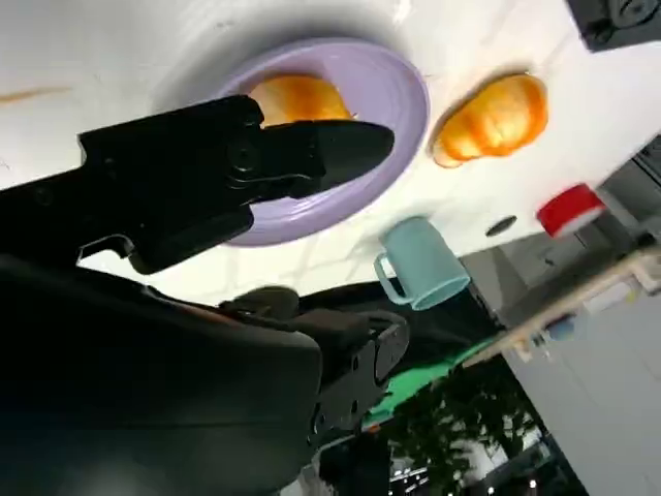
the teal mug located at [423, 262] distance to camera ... 47cm
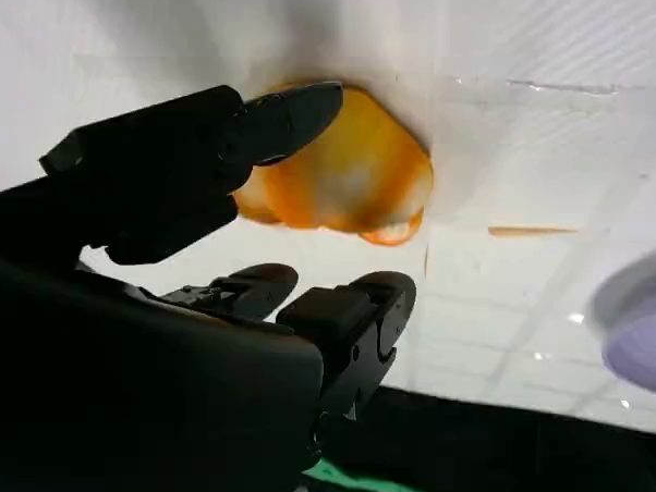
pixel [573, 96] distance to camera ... 16cm
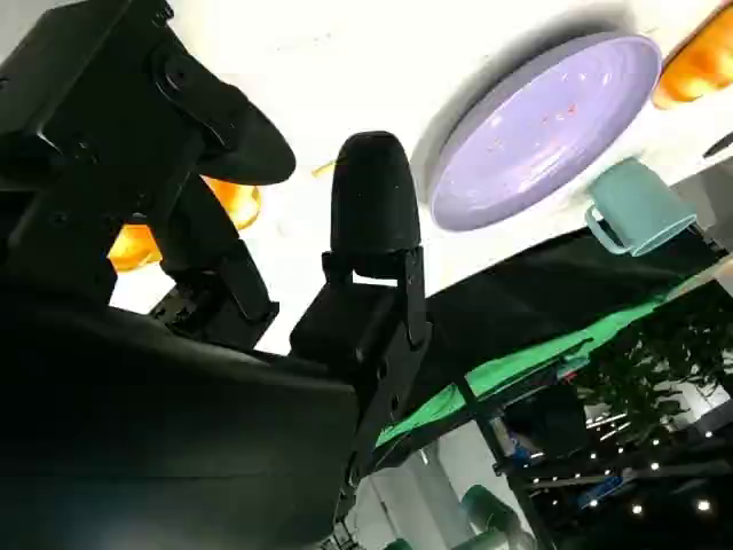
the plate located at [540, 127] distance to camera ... 36cm
